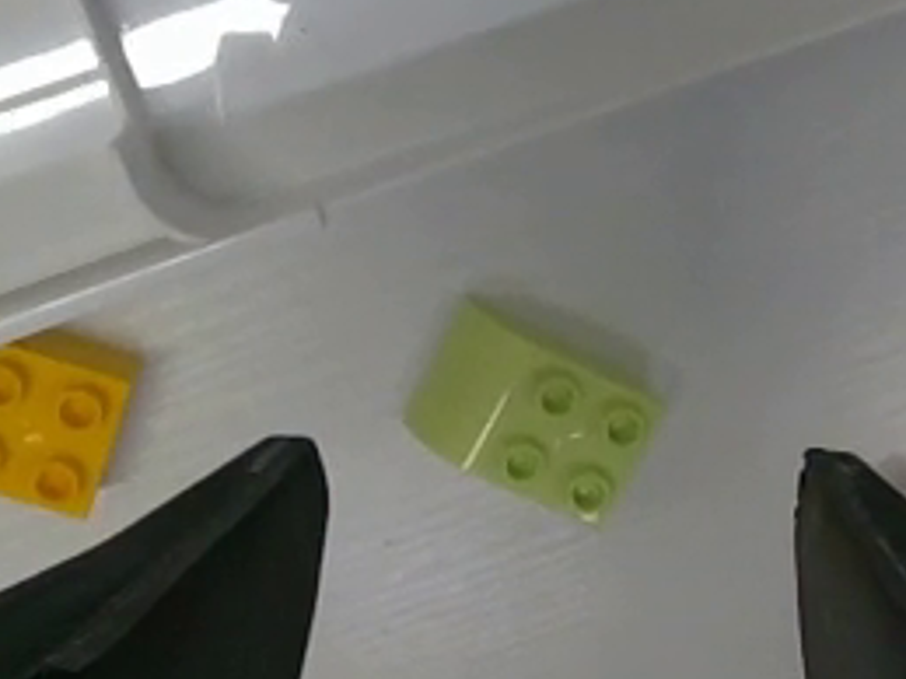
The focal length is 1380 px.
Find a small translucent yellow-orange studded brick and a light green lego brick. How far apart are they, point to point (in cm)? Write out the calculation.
Small translucent yellow-orange studded brick: at (43, 404), depth ≈ 27.6 cm
Light green lego brick: at (515, 411), depth ≈ 29.3 cm
Difference across the image ≈ 9.4 cm
Depth difference = 29.3 − 27.6 = 1.7 cm
Total distance = √(difference across the image² + depth difference²) = √(9.4² + 1.7²) = 9.6 cm
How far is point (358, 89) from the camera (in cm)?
28.6
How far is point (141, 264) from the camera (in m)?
0.276
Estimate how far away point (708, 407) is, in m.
0.320
